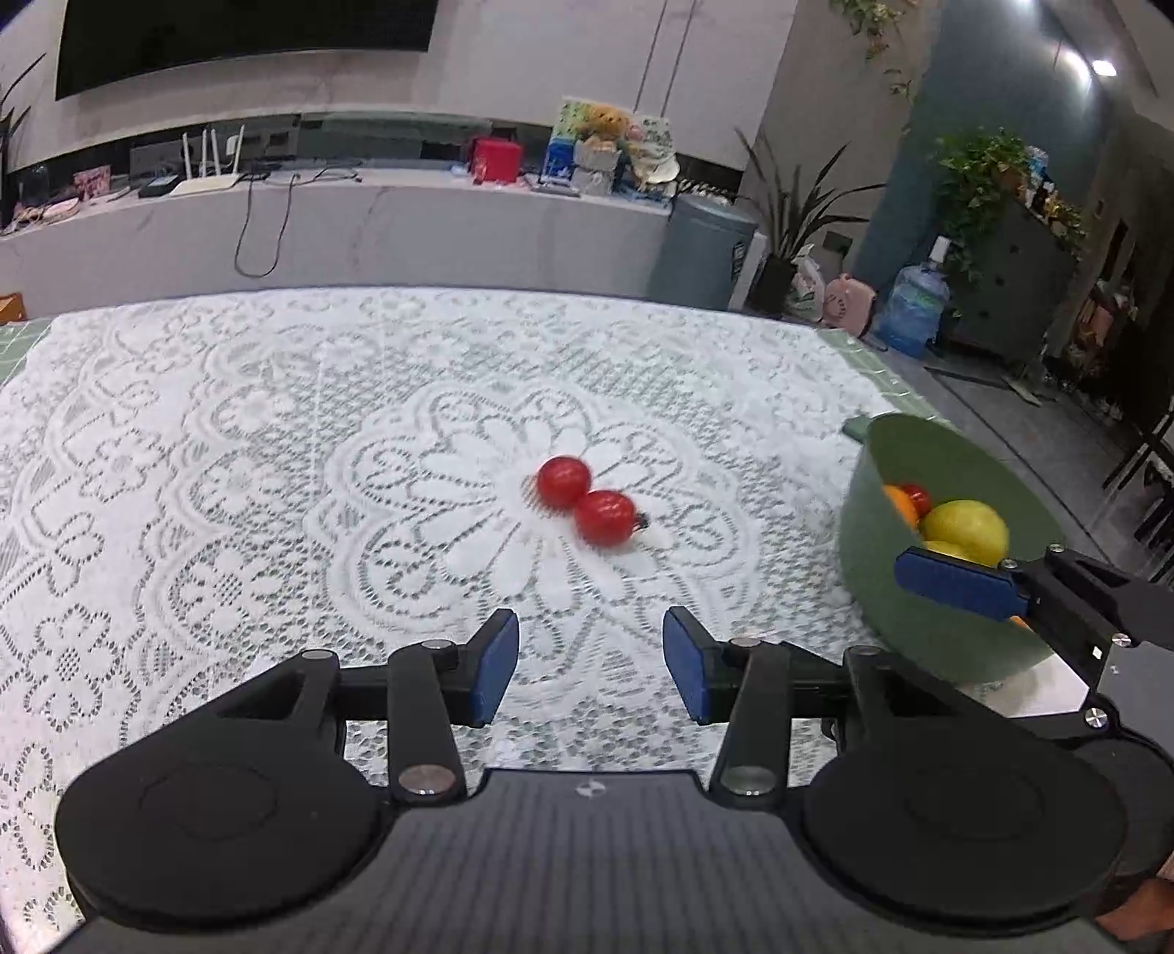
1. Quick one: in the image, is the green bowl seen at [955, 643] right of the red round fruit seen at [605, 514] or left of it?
right
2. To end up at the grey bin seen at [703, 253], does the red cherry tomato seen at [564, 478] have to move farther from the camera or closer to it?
farther
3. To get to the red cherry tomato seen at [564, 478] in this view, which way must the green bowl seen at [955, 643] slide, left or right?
left
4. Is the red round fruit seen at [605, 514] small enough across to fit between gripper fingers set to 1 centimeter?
no
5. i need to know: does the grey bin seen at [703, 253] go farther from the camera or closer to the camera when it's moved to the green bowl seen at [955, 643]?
closer
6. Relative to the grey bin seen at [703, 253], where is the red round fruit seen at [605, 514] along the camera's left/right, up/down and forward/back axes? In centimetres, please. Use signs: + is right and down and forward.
[-31.6, 68.7, -115.6]
